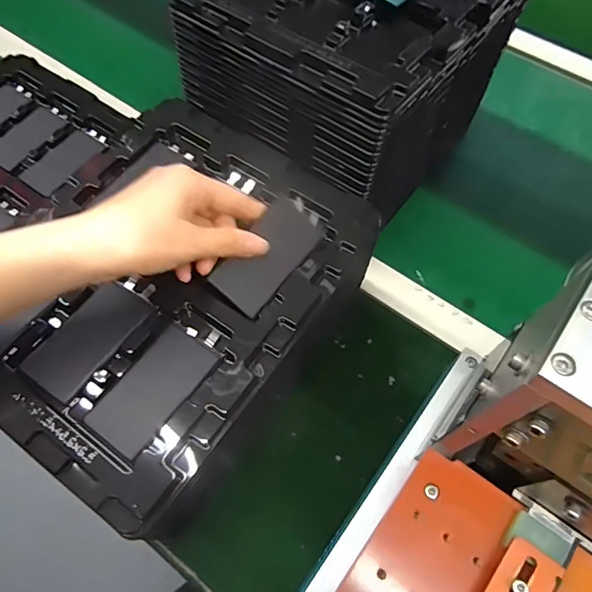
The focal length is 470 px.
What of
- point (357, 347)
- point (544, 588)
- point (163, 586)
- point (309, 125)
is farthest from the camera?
point (163, 586)

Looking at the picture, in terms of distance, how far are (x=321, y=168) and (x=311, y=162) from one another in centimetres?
1.0

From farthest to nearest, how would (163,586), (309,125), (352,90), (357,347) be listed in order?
1. (163,586)
2. (357,347)
3. (309,125)
4. (352,90)

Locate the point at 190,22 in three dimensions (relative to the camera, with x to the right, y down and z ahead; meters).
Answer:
(-0.089, -0.226, 0.402)

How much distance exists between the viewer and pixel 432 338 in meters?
0.463

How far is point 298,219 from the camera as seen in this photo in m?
0.349

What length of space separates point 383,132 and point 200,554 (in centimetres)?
35.7

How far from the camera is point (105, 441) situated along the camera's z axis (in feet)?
0.904

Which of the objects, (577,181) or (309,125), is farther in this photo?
(577,181)

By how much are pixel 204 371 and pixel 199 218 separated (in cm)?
10.5

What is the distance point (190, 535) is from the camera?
1.204 feet

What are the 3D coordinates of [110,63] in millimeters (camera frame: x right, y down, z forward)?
(-712, -877, 1811)

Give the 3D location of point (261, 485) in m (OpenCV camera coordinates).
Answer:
(-0.031, 0.162, 0.396)

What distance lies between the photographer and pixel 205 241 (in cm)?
29.4

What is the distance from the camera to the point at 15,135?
50.5cm

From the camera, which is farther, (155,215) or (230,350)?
(230,350)

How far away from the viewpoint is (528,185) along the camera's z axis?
0.601 meters

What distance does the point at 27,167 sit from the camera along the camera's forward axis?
484 millimetres

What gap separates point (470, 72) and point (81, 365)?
0.455m

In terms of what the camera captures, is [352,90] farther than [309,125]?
No

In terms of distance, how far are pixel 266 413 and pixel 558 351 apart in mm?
268

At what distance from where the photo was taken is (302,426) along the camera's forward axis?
415mm

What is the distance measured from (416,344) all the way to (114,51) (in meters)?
1.827
